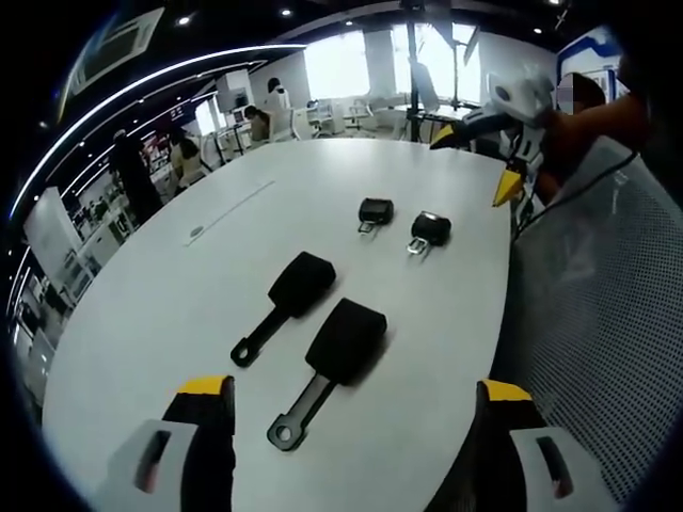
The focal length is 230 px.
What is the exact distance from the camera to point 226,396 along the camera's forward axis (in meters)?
0.075

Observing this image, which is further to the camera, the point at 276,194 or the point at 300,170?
the point at 300,170

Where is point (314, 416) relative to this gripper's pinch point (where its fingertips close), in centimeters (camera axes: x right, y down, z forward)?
(-3.8, 6.8, 5.3)

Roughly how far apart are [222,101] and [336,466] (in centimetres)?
417.4

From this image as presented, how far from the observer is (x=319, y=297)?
260 mm

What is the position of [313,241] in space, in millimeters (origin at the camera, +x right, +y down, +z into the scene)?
(-60, -46, 332)

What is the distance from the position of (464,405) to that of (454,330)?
3.13 inches

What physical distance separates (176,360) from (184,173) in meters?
2.050

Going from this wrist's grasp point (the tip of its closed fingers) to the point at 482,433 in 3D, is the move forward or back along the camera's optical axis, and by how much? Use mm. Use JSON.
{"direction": "back", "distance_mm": 61}

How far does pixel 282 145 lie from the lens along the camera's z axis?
33.53 inches

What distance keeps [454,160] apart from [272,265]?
553mm

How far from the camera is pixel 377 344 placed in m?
0.211

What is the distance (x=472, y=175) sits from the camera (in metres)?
0.462

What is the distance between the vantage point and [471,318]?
217 mm

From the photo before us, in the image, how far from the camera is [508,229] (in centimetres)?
31.1

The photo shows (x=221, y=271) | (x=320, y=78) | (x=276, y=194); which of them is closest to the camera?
(x=221, y=271)

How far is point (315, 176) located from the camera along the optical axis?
514mm

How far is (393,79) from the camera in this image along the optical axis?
2812 mm

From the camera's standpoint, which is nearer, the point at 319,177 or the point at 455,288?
the point at 455,288

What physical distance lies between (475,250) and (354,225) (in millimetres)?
184

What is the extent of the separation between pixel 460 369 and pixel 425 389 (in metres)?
0.039

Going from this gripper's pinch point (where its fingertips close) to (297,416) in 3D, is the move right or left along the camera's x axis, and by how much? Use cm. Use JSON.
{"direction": "left", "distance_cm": 5.3}

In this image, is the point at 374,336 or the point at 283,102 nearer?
the point at 374,336

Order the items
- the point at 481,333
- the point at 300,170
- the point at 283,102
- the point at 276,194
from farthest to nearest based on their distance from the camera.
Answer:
the point at 283,102, the point at 300,170, the point at 276,194, the point at 481,333

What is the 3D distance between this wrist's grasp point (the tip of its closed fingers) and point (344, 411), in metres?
0.083

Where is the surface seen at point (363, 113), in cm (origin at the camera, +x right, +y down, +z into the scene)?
(17.7, -286.1, 337.0)

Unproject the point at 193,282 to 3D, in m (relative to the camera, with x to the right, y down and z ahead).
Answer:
(-0.261, 0.016, 0.305)
